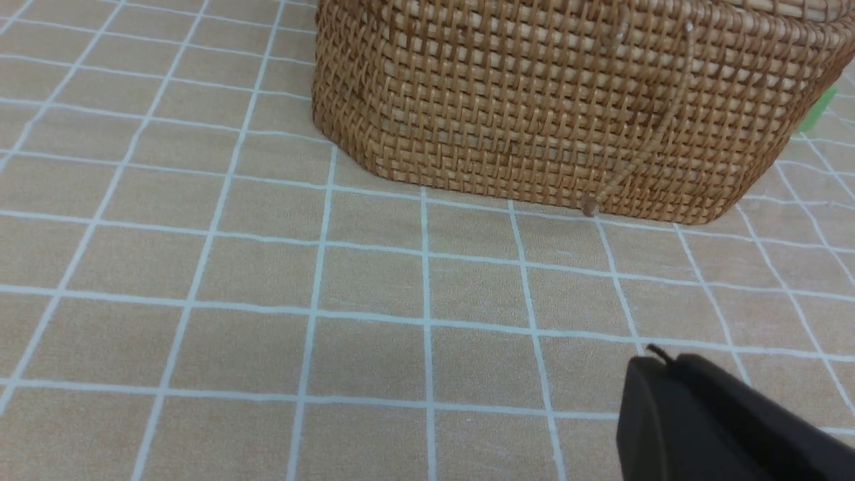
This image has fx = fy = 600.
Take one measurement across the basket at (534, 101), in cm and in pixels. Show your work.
True size ≈ 25.7 cm
Edges: (312, 112), (808, 112)
Apparent size = 808 − 312 = 496 px
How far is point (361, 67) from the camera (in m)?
0.293
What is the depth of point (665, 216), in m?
0.342
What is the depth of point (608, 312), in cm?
30.0
